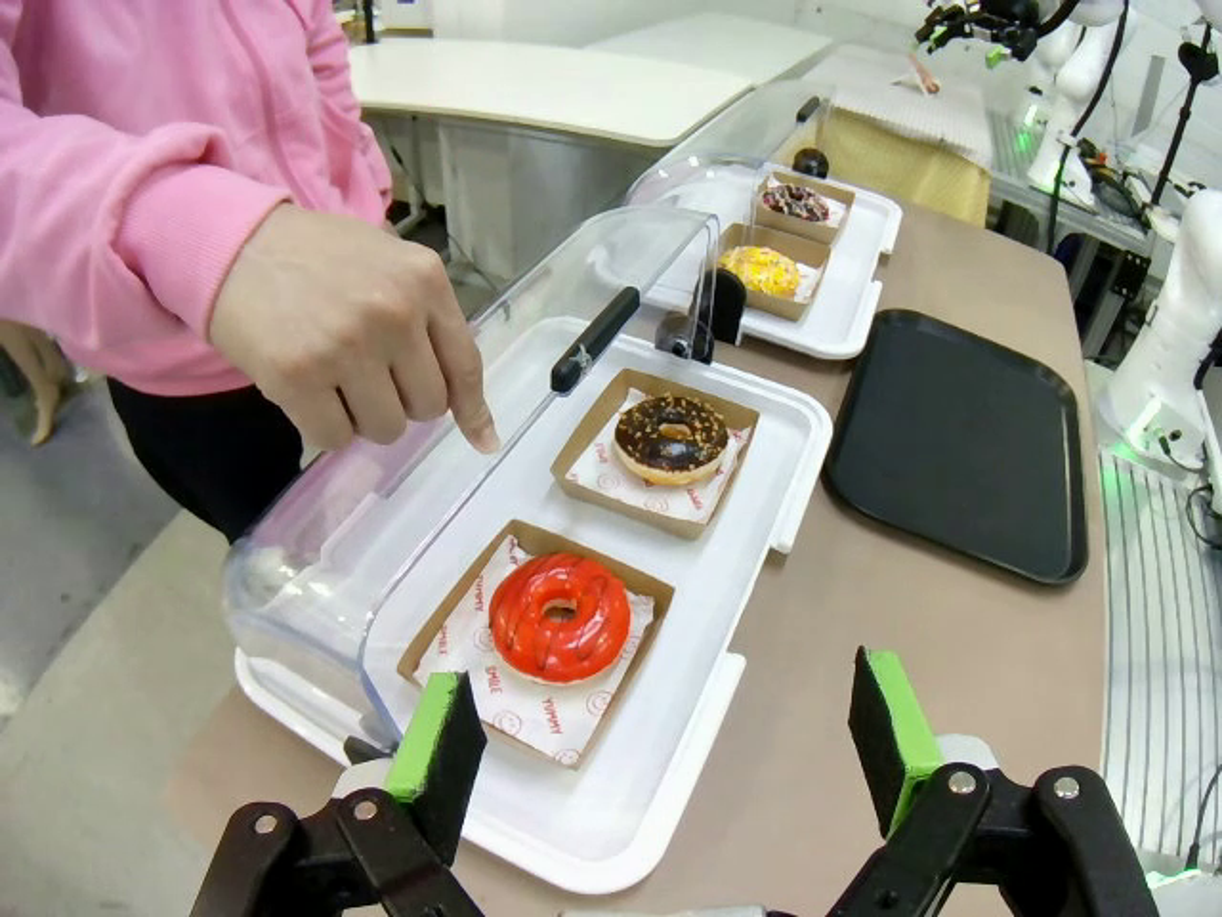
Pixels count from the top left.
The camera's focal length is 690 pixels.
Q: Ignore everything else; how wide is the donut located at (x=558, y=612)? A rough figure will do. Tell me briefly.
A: The span of the donut located at (x=558, y=612) from edge to edge is 9 centimeters.
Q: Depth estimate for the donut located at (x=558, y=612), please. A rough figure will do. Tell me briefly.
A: The depth of the donut located at (x=558, y=612) is 46 centimeters.
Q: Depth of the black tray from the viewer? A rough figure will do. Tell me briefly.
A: The distance between the lens and the black tray is 62 centimeters.
